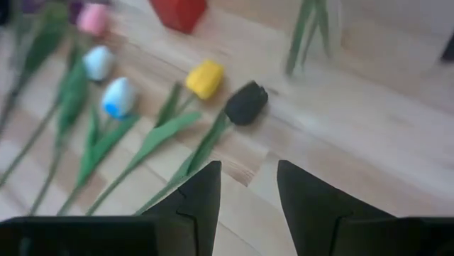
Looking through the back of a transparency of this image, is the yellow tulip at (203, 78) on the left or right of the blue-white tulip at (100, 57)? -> left
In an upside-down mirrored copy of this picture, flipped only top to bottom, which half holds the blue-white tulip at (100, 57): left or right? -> left
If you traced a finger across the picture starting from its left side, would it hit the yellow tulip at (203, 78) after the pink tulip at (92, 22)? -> yes
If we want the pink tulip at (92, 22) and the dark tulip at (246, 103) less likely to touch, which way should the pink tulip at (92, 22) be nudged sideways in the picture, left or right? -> left
